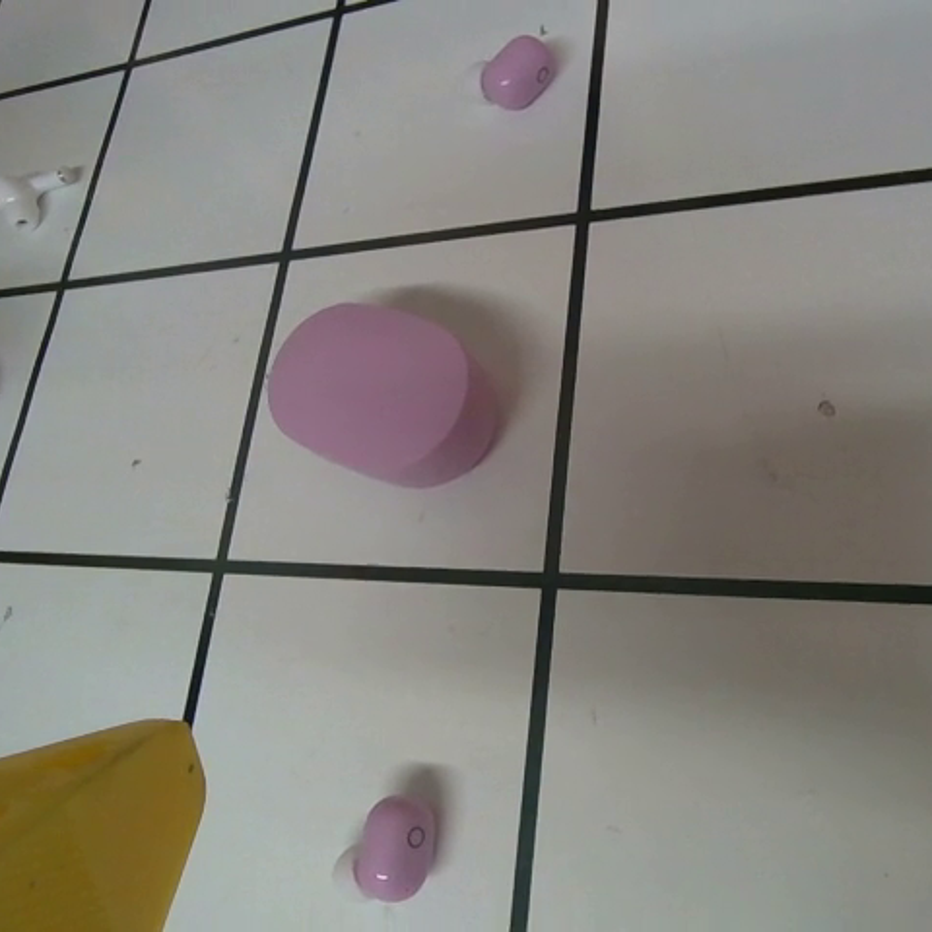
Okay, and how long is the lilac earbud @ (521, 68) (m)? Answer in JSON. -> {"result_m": 0.023}
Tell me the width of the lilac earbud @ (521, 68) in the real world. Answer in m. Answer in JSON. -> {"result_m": 0.016}
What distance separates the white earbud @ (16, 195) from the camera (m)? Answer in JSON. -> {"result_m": 0.289}
